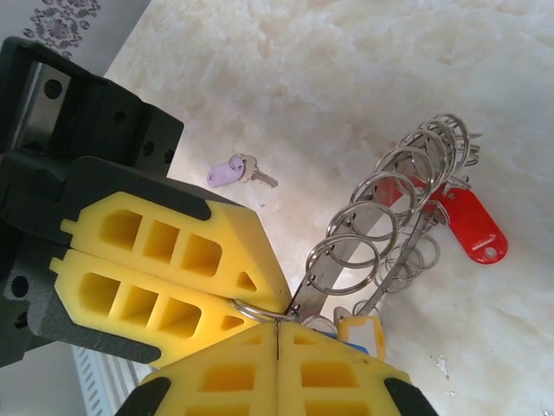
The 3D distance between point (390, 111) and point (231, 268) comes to 206mm.
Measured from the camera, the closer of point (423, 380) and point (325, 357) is point (325, 357).
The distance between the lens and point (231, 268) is 96mm.
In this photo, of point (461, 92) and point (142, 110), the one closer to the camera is point (142, 110).
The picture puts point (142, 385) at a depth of 61mm.
